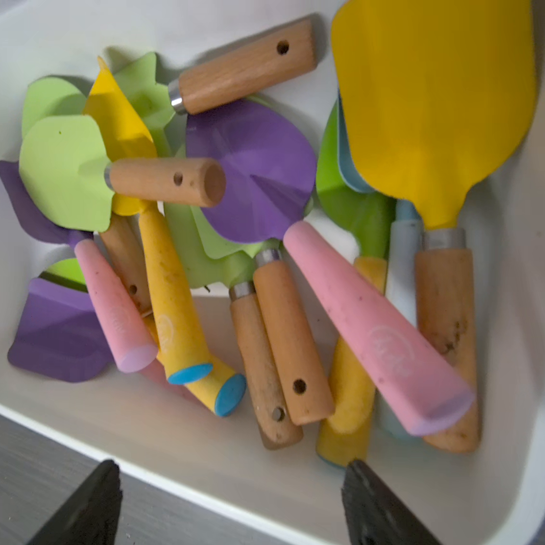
Is the yellow shovel near 437,100 inside a full-height crop that spans from the image's left edge to the gripper?
Answer:
No
A person stands in front of the camera, facing it. Which of their hands, left or right, is nearer to the purple shovel near 377,324?
Answer:
Left
If you push the purple shovel near 377,324 sideways from its right side, as seen from the camera, does it move away from the gripper or toward the gripper?
Answer:
Toward the gripper
